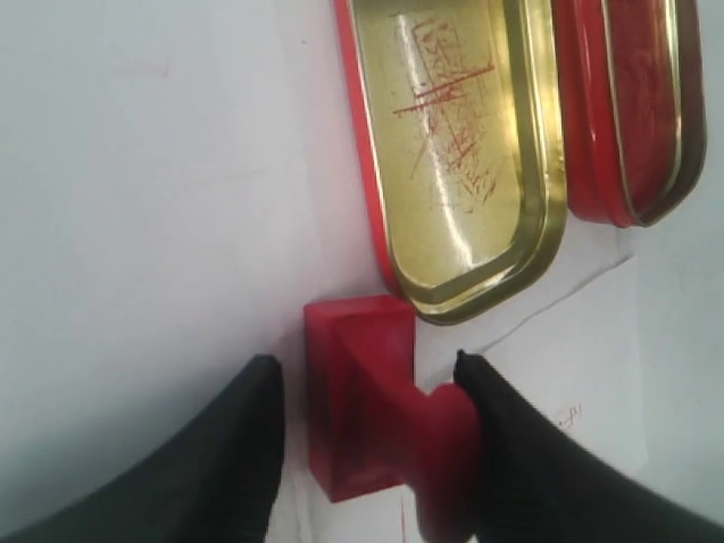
Okay, point [547, 251] versus point [219, 68]: which one's closer to the camera? I'd say point [219, 68].
Okay, point [317, 78] versus point [592, 102]: which one's closer to the camera? I'd say point [317, 78].
Okay, point [134, 23] versus point [338, 115]: which one's closer to the camera? I'd say point [134, 23].
how far is it the red stamp at [351, 425] to point [134, 23]
No need to be exact. ~9 centimetres
Estimate how far from the lens the red stamp at [351, 425] is. No need to be exact. About 12 centimetres.
How far are point [547, 251] and point [219, 68] from each other? No need to be exact. Close to 12 centimetres.
